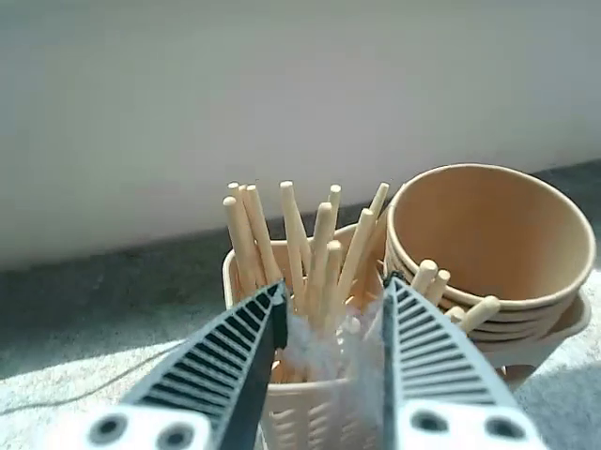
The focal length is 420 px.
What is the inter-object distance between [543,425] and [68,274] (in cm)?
40.4

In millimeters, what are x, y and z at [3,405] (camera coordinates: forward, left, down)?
(305, 215, 131)

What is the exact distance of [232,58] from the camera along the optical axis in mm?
305

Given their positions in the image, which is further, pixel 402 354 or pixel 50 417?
pixel 50 417

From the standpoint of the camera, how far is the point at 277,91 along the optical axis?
33.3cm

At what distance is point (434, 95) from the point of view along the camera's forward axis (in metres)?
0.374

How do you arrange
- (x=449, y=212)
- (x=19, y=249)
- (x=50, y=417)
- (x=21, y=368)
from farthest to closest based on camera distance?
(x=19, y=249) → (x=21, y=368) → (x=50, y=417) → (x=449, y=212)

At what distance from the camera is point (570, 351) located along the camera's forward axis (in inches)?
12.99

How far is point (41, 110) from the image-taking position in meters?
0.298

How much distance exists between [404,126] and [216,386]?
34.6 cm

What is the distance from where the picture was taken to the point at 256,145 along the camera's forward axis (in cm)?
36.6

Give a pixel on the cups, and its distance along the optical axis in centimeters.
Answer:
(488, 235), 20.8 centimeters

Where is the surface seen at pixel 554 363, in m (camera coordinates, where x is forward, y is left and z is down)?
(0.323, -0.194, 0.106)

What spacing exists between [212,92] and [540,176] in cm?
37.9

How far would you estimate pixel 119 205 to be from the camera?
0.376 m

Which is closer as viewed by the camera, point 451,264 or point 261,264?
point 261,264

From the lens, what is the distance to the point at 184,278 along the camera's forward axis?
385 millimetres

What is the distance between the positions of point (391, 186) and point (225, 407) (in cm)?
38.4
